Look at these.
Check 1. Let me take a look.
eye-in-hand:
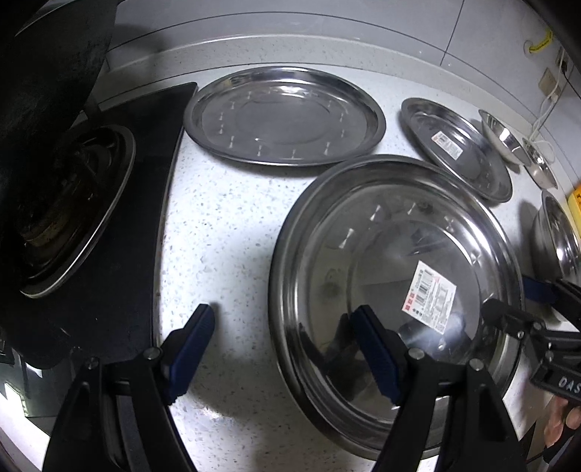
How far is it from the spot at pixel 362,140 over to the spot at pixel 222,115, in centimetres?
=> 13.3
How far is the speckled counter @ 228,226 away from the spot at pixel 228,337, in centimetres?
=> 6.7
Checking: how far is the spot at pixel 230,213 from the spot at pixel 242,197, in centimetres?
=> 1.4
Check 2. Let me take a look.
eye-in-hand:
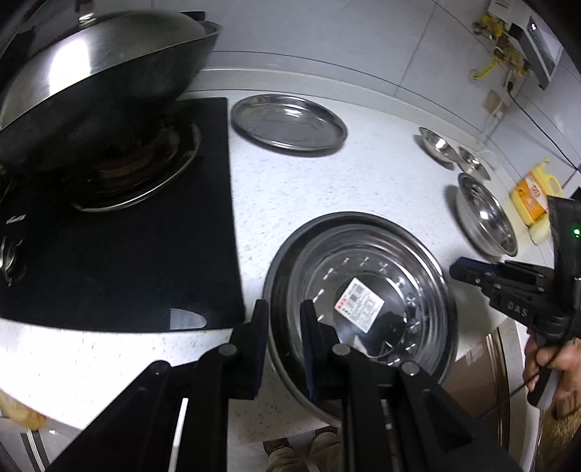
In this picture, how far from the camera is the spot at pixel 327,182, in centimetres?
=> 27.9
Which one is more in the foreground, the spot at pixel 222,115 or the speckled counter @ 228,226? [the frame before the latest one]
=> speckled counter @ 228,226
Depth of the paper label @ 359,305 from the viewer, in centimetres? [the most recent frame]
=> 18.5
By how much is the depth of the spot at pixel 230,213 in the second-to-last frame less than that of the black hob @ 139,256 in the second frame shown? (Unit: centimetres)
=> 2.7
